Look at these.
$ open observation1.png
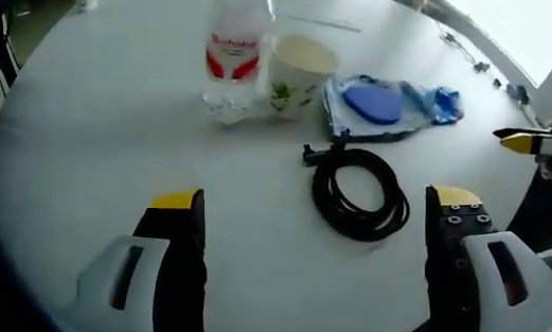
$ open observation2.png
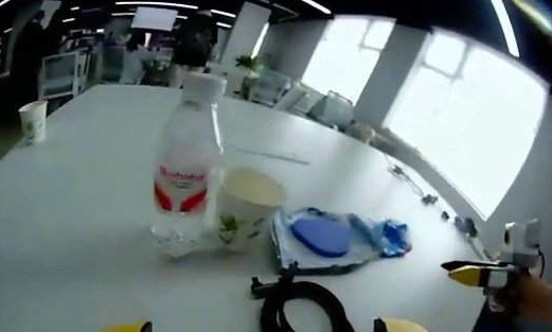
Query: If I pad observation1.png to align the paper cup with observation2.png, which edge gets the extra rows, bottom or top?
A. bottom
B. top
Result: B.
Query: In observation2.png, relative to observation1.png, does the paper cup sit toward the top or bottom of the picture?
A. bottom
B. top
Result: A.
